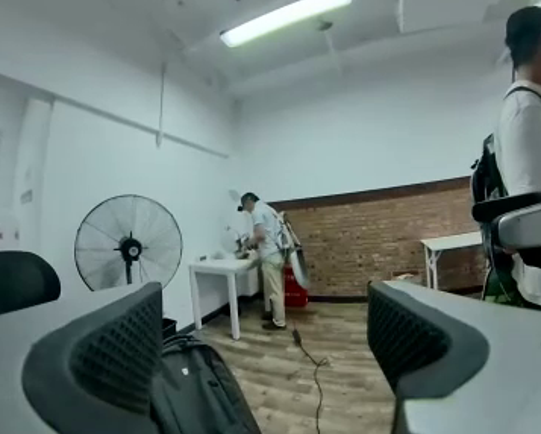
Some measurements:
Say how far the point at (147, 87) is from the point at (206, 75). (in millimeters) Close to 1088 mm.
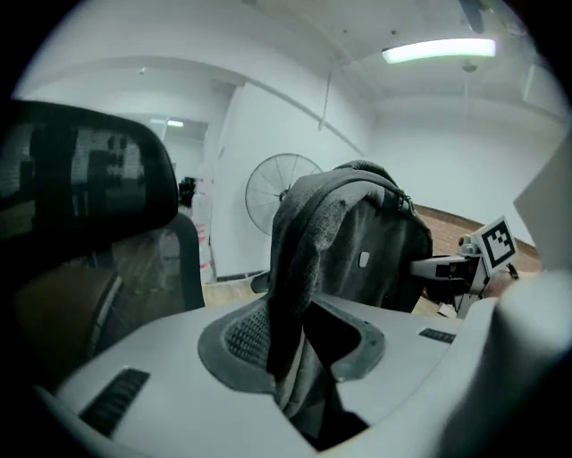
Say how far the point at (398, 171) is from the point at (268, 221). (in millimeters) Close to 2397 mm.
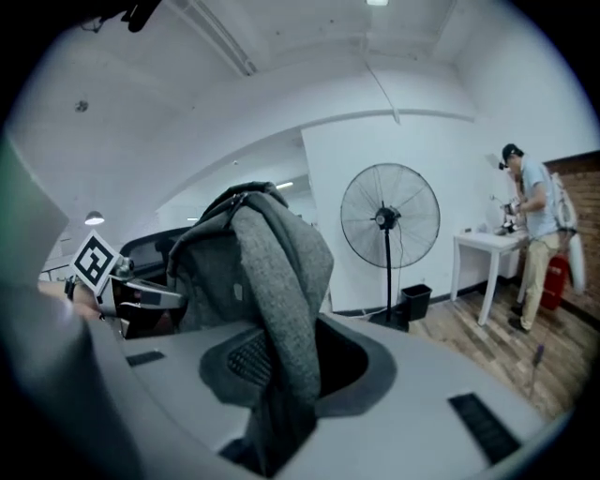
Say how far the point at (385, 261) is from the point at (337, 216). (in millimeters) Close to 616 mm.
